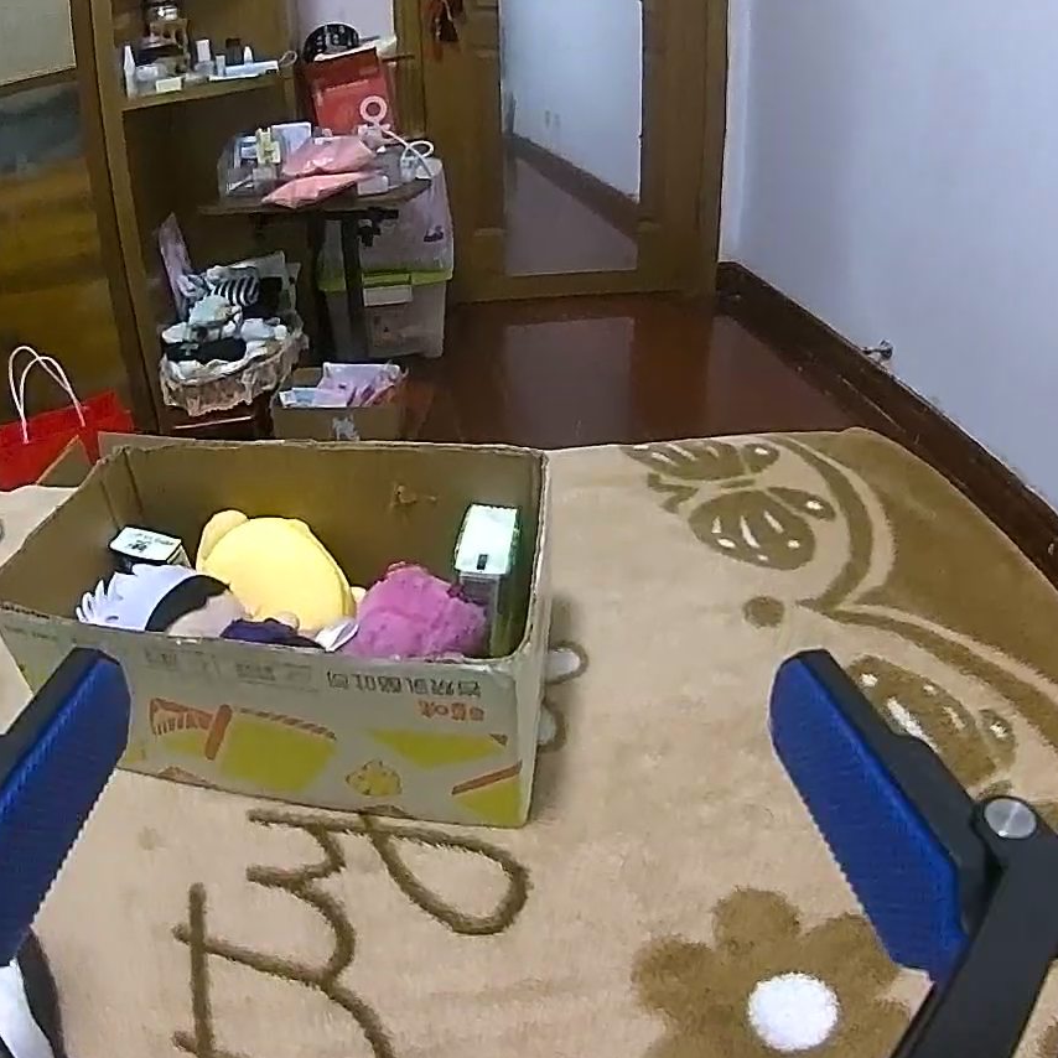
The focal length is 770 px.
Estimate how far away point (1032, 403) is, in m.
1.043
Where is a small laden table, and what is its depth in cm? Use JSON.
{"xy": [354, 202], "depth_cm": 125.6}
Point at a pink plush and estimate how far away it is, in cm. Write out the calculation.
Position in the image: (424, 618)
Opposite edges: (357, 611), (485, 611)
Apparent size = 485 - 357 = 128 px
Physical size ≈ 5.7 cm
Distance = focal length · physical size / apparent size = 770 · 5.7 / 128 = 34.3 cm
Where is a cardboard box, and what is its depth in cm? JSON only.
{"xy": [319, 748], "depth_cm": 29.4}
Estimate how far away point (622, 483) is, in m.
0.534
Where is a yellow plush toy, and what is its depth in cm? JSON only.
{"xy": [275, 563], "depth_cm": 37.9}
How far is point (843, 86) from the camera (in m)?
1.450
